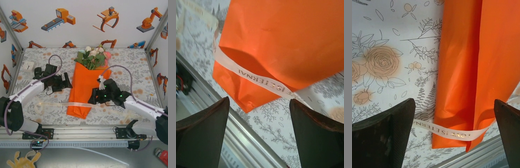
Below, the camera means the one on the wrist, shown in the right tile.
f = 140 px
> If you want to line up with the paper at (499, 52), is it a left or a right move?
right
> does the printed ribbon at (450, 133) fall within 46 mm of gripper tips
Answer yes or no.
no
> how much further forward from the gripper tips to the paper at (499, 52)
9.6 cm
